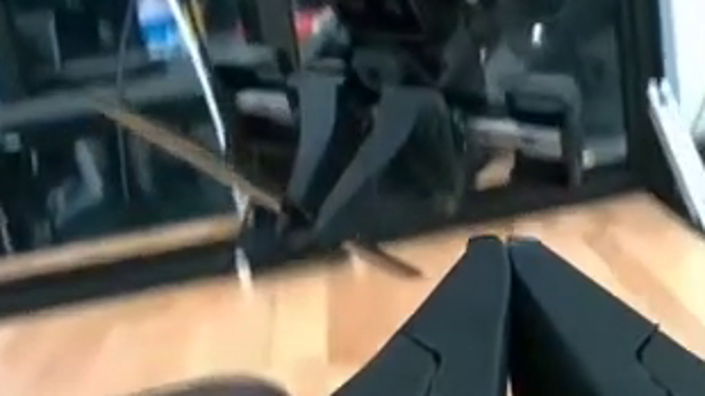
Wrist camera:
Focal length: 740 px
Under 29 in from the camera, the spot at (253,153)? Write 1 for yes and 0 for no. 1
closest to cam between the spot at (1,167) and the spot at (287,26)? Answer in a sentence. Pretty sure it's the spot at (287,26).
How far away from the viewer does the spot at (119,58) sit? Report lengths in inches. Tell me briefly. 47.2 in, roughly.
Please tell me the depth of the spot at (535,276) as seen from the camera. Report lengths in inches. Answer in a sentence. It's 3.5 in away.
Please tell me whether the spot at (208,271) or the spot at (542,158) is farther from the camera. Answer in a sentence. My answer is the spot at (208,271).
